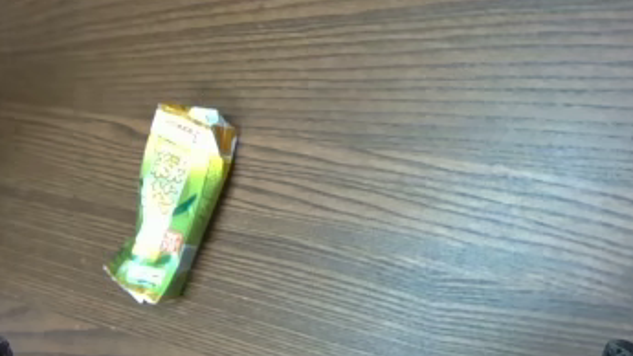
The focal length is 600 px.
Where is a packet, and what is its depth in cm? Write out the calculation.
Pixel: (191, 134)
Edge pixels: (139, 302), (202, 108)
Span in pixels = sqrt((202 - 139)**2 + (302 - 108)**2) = 204 px
Actual span ~ 14.0 cm
Distance from the camera = focal length * actual span / span in pixels = 600 * 14.0 / 204 = 41.2 cm
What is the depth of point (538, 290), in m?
0.358
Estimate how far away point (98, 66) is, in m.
0.508
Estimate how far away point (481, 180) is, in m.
0.383
